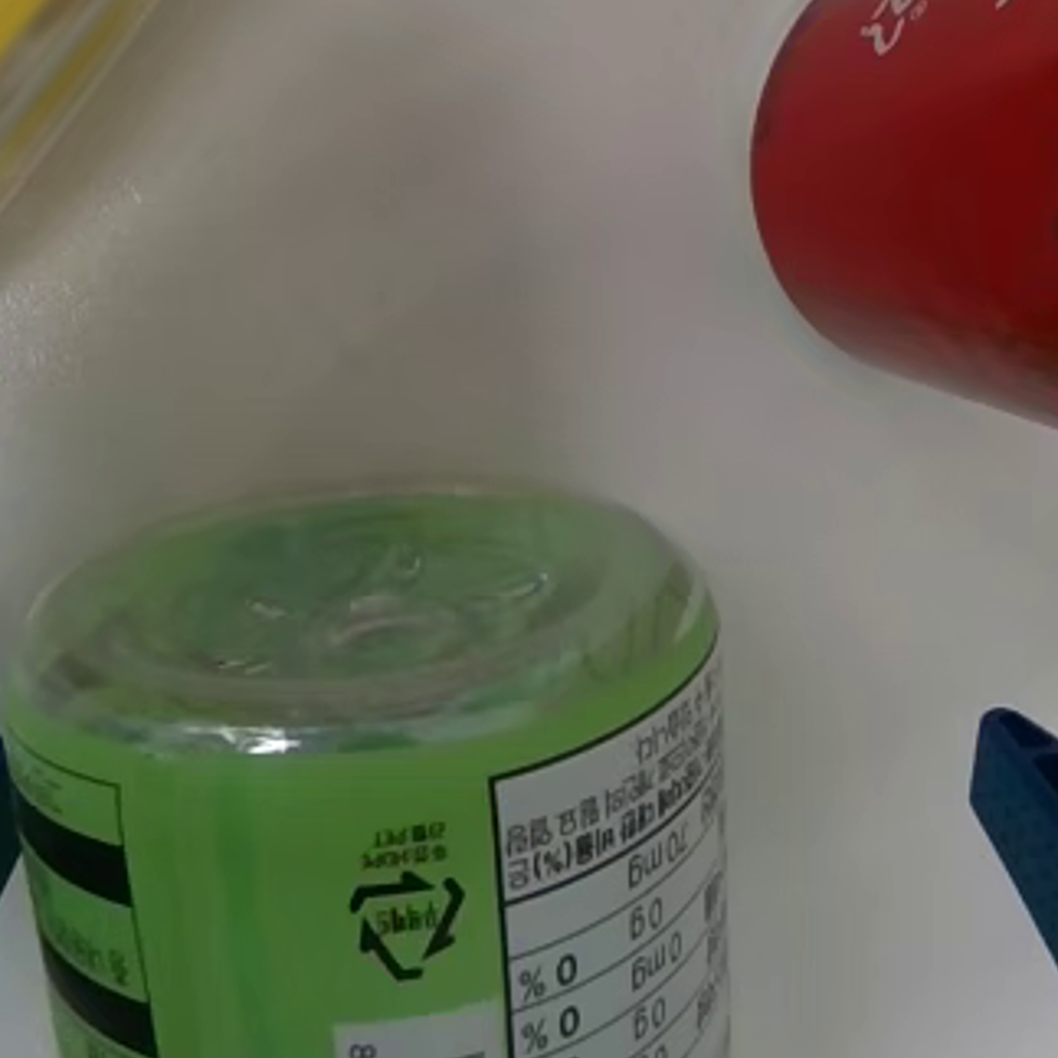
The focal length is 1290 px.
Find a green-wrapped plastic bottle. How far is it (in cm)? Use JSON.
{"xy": [378, 977], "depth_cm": 9.0}
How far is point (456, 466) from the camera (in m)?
0.151
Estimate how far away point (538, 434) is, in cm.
15.3
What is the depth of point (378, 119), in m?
0.141
